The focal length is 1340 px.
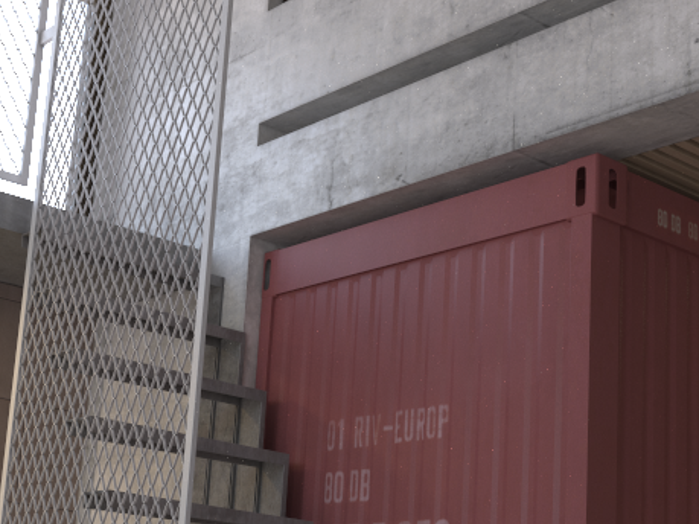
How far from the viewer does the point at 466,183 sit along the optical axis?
540 cm

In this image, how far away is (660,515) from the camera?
4813 mm

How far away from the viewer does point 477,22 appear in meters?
5.37

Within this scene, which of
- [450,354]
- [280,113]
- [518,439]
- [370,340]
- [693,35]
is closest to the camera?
[693,35]

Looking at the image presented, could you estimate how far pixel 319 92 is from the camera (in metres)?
6.05

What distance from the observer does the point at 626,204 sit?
4.93 m

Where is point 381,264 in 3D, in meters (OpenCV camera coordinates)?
(0.13, 0.01, 5.60)

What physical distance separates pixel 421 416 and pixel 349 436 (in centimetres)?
42

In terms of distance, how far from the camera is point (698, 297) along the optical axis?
5.21 metres

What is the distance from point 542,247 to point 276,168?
1.63 meters

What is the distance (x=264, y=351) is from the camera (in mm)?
6068

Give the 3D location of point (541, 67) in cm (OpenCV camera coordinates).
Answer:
(70, -71, 504)

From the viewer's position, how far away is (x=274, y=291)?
6.11 metres

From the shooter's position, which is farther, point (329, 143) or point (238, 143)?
point (238, 143)

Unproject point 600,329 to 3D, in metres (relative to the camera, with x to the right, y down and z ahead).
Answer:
(0.88, 0.24, 4.73)

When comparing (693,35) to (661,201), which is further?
(661,201)

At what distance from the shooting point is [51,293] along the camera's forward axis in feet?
17.9

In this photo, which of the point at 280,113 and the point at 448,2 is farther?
the point at 280,113

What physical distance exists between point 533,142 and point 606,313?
2.26 feet

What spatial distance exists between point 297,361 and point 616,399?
1.65 meters

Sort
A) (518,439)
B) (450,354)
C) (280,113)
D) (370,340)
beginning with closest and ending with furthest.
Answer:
(518,439), (450,354), (370,340), (280,113)

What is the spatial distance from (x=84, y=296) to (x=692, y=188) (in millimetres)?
2414

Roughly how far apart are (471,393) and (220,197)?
1.95 m
